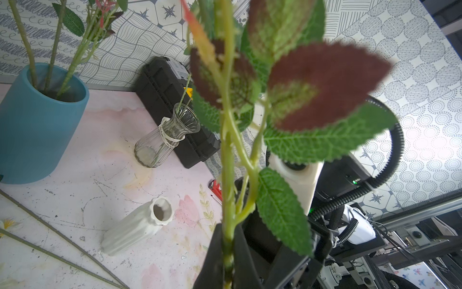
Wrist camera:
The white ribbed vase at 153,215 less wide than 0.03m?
no
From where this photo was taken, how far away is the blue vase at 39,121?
about 0.224m
